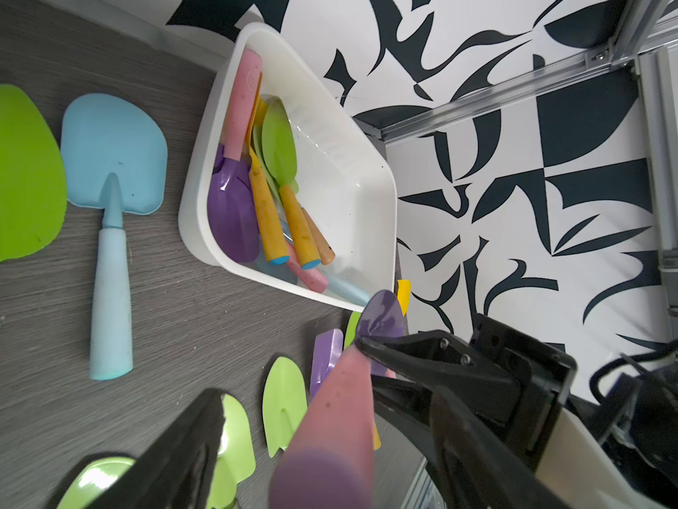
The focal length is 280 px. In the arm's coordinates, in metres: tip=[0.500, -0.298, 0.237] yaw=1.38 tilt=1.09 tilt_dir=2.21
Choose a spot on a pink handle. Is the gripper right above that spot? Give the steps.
Pink handle: at (245, 83)
Where the gripper would land: (320, 405)
Offset right in the picture ≈ 0.061 m, ignoring height (the point only appears left of the landing spot because of the viewpoint)
Offset up in the picture ≈ 0.239 m
Picture right, in the arm's axes = (cos(yaw), sin(yaw)) = (cos(1.38), sin(1.38)) = (0.190, 0.982)
Picture up, in the arm's axes = (-sin(yaw), cos(yaw)) = (-0.982, 0.190)
Move = offset right * picture right + offset up * picture up = 0.061 * (0.190, 0.982) + 0.239 * (-0.982, 0.190) = (-0.223, 0.105) m
Target = tip + move = (0.500, -0.298) + (-0.223, 0.105) = (0.277, -0.193) m
Length of the move = sqrt((-0.223)^2 + 0.105^2) = 0.246 m
Lined up (within 0.02 m)? 0.246 >= 0.02, so no
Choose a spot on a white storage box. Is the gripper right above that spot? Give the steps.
White storage box: at (347, 195)
Where the gripper would land: (320, 405)
Offset right in the picture ≈ 0.322 m
Offset up in the picture ≈ 0.228 m
Picture right, in the arm's axes = (cos(yaw), sin(yaw)) = (cos(1.38), sin(1.38)) = (0.190, 0.982)
Picture up, in the arm's axes = (-sin(yaw), cos(yaw)) = (-0.982, 0.190)
Move = offset right * picture right + offset up * picture up = 0.322 * (0.190, 0.982) + 0.228 * (-0.982, 0.190) = (-0.163, 0.360) m
Target = tip + move = (0.500, -0.298) + (-0.163, 0.360) = (0.337, 0.062) m
Length of the move = sqrt((-0.163)^2 + 0.360^2) = 0.395 m
Lined up (within 0.02 m)? 0.395 >= 0.02, so no
